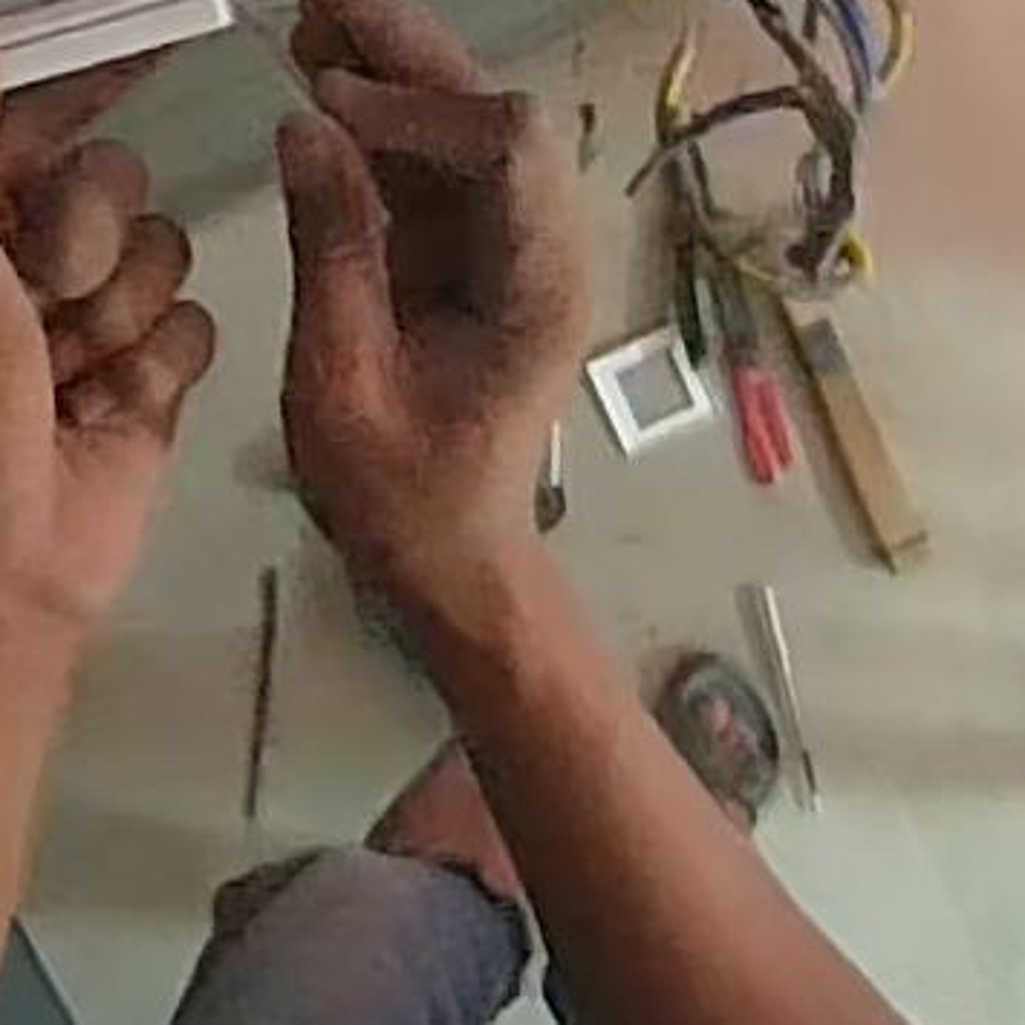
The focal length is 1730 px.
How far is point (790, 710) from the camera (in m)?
1.472
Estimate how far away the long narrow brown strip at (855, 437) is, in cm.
143.7
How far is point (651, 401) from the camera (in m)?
1.444
